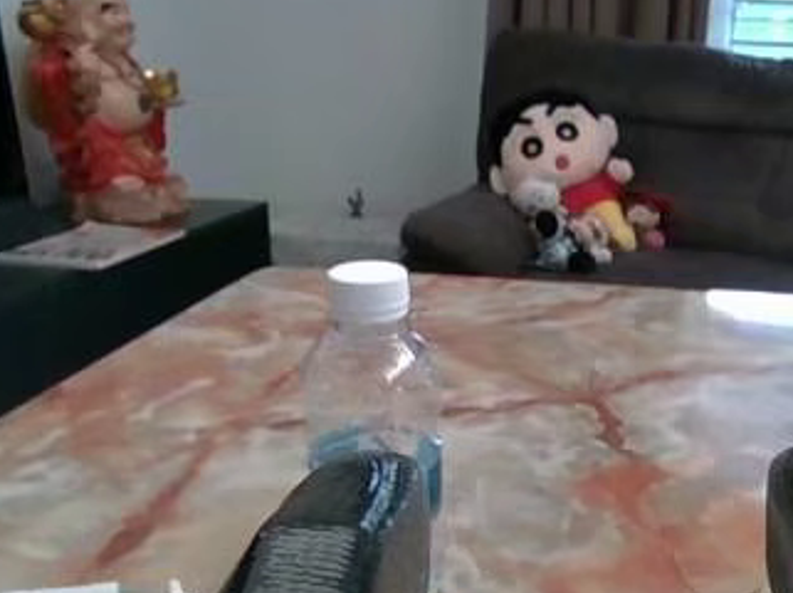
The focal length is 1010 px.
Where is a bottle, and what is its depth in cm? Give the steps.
Pixel: (371, 379)
Opposite edges: (308, 418), (439, 413)
Apparent size = sqrt((439 - 308)^2 + (418 - 413)^2) = 131 px
True size: about 4.9 cm
Depth = focal length * true size / apparent size = 1010 * 4.9 / 131 = 37.8 cm
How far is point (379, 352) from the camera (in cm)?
36.4
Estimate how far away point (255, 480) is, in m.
0.51
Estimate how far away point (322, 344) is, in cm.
37.3
